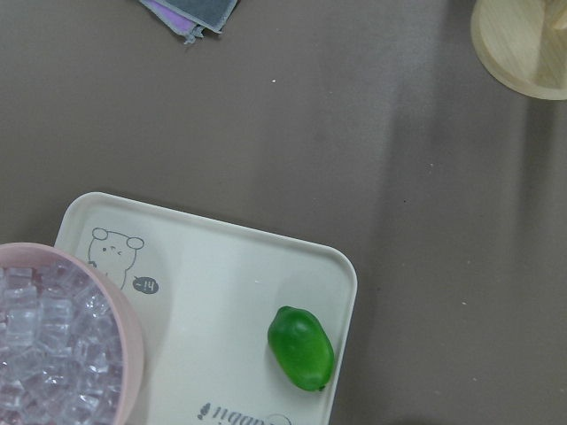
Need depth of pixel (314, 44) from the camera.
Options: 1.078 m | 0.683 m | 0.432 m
0.432 m
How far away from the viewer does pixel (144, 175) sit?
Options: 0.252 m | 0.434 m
0.434 m
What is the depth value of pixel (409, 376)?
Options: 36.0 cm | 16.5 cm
36.0 cm
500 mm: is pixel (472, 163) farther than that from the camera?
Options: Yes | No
No
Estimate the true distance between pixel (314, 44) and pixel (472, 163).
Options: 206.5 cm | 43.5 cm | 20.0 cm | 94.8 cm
20.0 cm
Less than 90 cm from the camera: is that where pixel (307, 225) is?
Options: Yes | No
Yes
